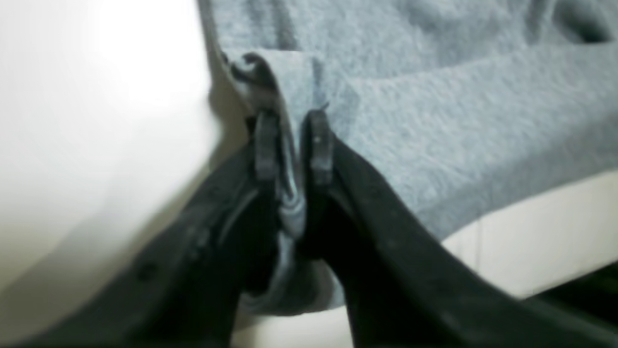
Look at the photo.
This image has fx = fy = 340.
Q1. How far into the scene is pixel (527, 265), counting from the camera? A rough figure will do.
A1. 25cm

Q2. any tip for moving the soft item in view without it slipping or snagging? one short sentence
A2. Keep a firm pinch on the bunched fabric and lift slowly so it doesn't slip or snag.

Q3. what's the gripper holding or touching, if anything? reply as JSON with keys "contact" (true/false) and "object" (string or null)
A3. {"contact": true, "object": "grey cloth"}

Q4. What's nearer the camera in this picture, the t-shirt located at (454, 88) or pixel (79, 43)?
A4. pixel (79, 43)

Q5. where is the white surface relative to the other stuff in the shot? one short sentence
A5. The white surface is underneath the grey fabric and the dark gripper fingers.

